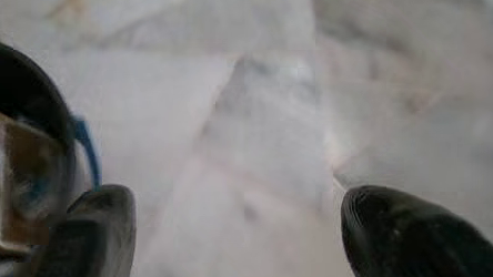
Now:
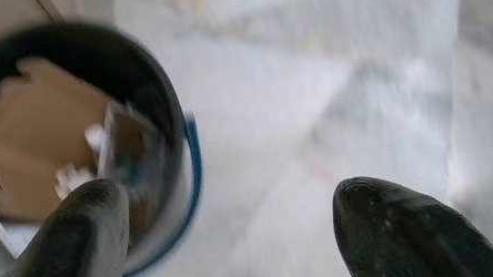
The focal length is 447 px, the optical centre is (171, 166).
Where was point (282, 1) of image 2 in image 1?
[161, 9]
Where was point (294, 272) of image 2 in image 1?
[205, 259]
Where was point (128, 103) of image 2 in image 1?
[20, 117]
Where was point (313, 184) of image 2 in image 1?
[211, 175]
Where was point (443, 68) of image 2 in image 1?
[308, 57]
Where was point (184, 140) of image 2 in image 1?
[77, 142]
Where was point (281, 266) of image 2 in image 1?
[192, 256]
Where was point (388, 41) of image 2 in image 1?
[259, 38]
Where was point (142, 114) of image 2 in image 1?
[36, 127]
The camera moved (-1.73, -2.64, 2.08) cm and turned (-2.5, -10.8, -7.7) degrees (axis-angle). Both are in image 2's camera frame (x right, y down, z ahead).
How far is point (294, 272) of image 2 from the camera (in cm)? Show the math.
Same point in image 1: (205, 259)
Lens distortion: small
With the camera's turn undone = (205, 259) rotated by (2.5, 10.8, 7.7) degrees = (279, 251)
Shift in y = 251 - 272 = -21 px
Pixels from centre = 251 - 166 = 85 px
Depth = (focal length * move down - pixels from centre * move ahead) / shift = (447 * (-2.64) - 85 * 2.08) / (-21) = (-1180.08 - 176.8) / (-21) = -1356.88 / (-21) = 64.6 cm
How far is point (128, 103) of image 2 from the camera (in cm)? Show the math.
Same point in image 1: (20, 117)
Lens distortion: small
With the camera's turn undone = (20, 117) rotated by (2.5, 10.8, 7.7) degrees = (117, 86)
Shift in y = 86 - 103 = -17 px
Pixels from centre = 86 - 166 = -80 px
Depth = (focal length * move down - pixels from centre * move ahead) / shift = (447 * (-2.64) - (-80) * 2.08) / (-17) = (-1180.08 - (-166.4)) / (-17) = -1013.68 / (-17) = 59.6 cm
